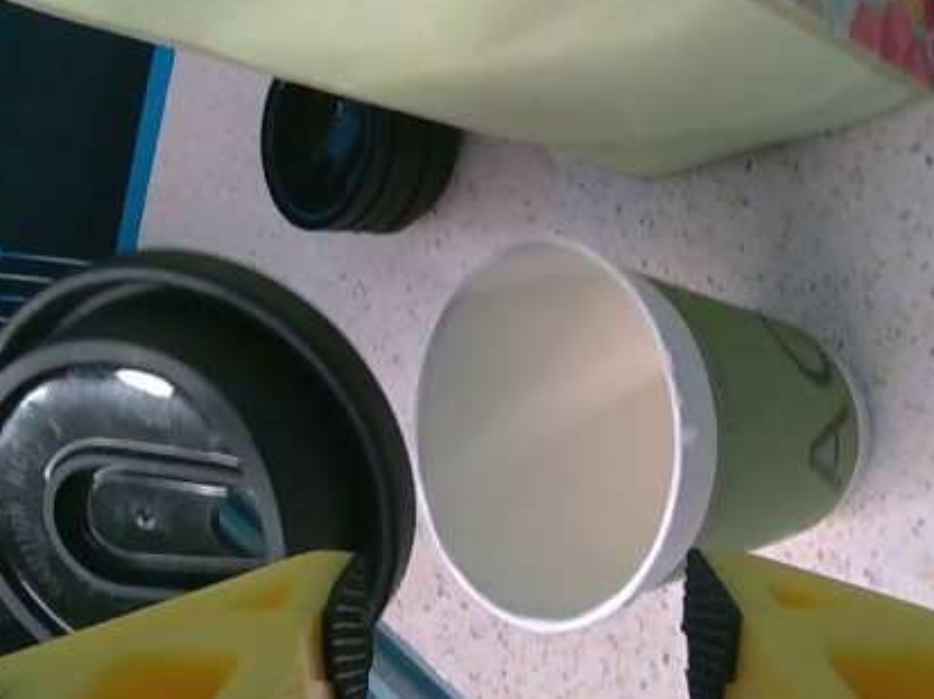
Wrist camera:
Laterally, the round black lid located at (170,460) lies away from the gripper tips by 0.058 m to the left.
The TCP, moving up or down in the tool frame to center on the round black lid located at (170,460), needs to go 0.021 m down.
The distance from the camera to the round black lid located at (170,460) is 0.145 m.
